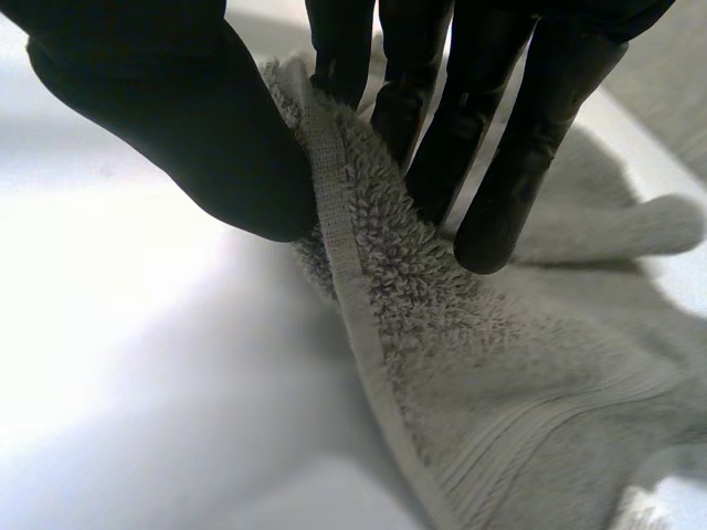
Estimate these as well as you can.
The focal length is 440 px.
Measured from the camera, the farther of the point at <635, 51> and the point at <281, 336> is the point at <635, 51>.
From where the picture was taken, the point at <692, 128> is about 60 cm away.
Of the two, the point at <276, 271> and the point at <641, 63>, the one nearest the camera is the point at <276, 271>.
